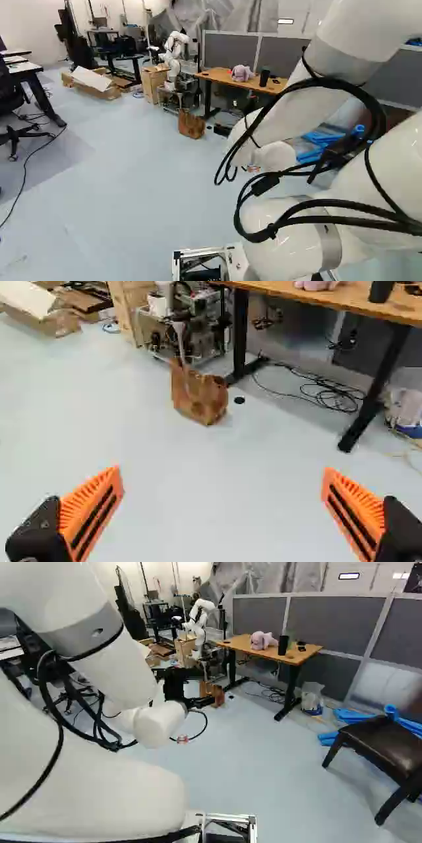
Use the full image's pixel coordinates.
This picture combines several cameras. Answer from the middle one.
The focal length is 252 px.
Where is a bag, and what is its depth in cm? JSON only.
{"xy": [200, 396], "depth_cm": 140.3}
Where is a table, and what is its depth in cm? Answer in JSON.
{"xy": [274, 282], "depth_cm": 121.2}
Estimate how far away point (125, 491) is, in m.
1.130
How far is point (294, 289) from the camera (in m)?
1.121
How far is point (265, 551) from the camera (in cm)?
93.4
